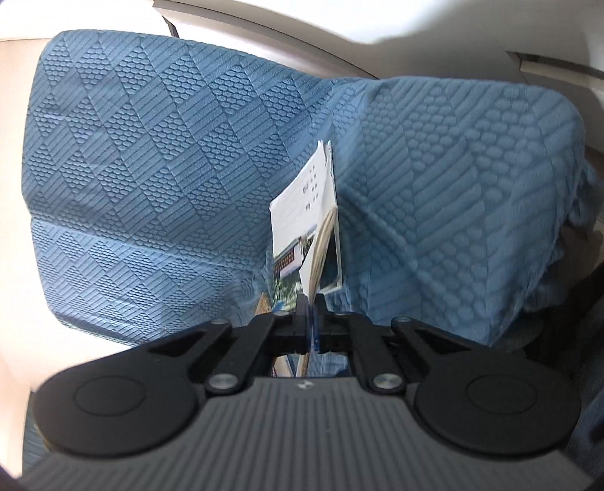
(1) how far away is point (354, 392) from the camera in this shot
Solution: 52 mm
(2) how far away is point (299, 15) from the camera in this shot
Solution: 343 mm
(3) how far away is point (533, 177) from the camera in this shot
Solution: 117 mm
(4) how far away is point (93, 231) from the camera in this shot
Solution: 394 mm
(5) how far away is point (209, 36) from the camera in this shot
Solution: 429 mm
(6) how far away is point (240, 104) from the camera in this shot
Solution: 388 mm
